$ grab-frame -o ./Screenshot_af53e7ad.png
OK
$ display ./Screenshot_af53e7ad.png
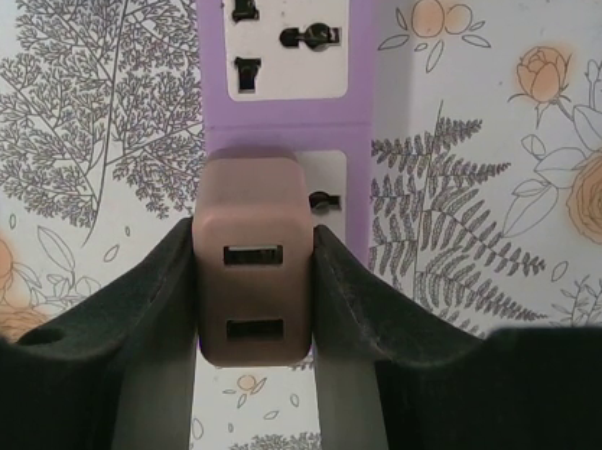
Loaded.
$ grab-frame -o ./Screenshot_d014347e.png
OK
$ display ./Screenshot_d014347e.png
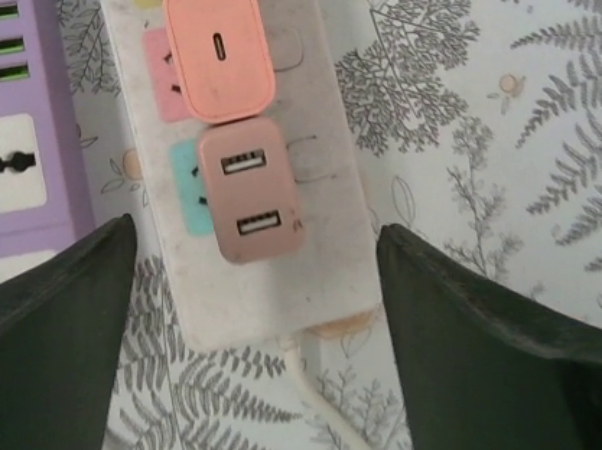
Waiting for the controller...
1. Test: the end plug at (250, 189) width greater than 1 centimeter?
yes
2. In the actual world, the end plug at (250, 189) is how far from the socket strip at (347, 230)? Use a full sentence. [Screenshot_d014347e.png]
A straight line from the end plug at (250, 189) to the socket strip at (347, 230) would be 5.9 centimeters long.
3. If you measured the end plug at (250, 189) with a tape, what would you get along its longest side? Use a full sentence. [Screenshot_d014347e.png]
Along its longest axis, the end plug at (250, 189) measures 4.1 centimeters.
